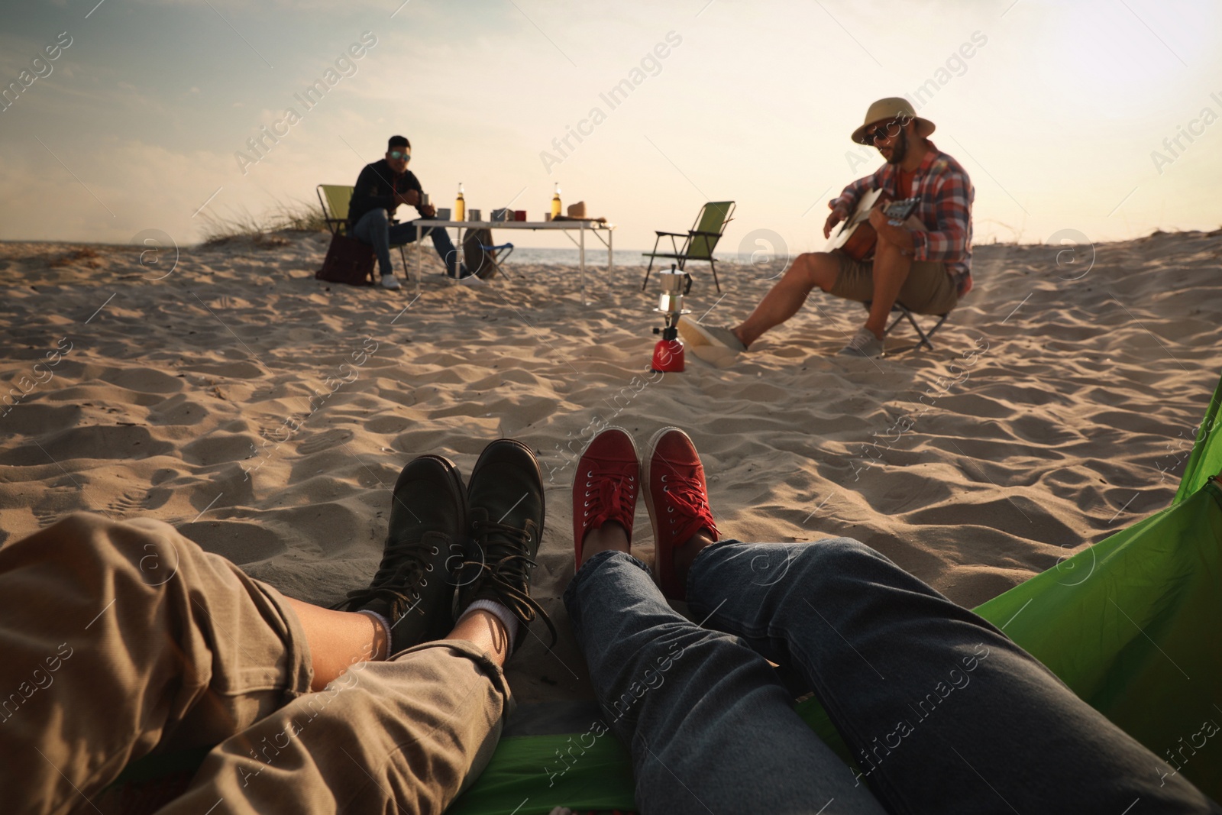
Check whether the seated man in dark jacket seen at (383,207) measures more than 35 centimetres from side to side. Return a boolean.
True

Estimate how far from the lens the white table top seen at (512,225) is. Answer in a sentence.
From the viewpoint of this photo, the white table top seen at (512,225) is 466.9 centimetres away.

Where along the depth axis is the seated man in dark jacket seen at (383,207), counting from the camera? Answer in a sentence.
The seated man in dark jacket seen at (383,207) is at a depth of 465.1 centimetres.

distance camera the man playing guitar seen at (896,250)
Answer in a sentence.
From where the picture was taken, the man playing guitar seen at (896,250) is about 286.3 centimetres away.

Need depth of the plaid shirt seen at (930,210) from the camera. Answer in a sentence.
From where the picture was taken, the plaid shirt seen at (930,210) is about 288.9 centimetres away.

